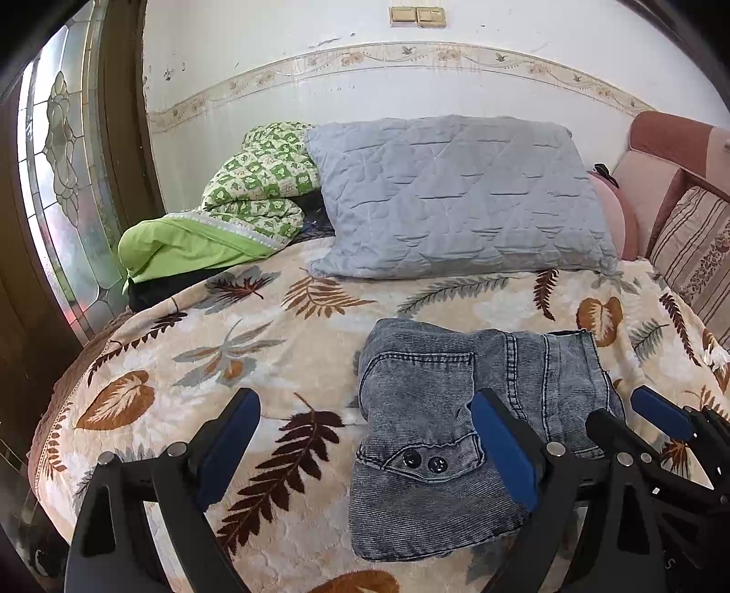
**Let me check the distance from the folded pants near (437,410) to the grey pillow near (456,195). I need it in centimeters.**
Somewhere around 38.9 cm.

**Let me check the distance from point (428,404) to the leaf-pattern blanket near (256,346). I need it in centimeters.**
Somewhere around 24.3 cm.

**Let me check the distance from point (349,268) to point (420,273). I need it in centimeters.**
Somewhere around 12.3 cm.

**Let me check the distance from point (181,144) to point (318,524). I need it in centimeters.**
Somewhere around 125.6 cm.

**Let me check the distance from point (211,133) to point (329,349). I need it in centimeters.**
Somewhere around 98.3 cm.

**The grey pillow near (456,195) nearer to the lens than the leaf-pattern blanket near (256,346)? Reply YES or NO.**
NO

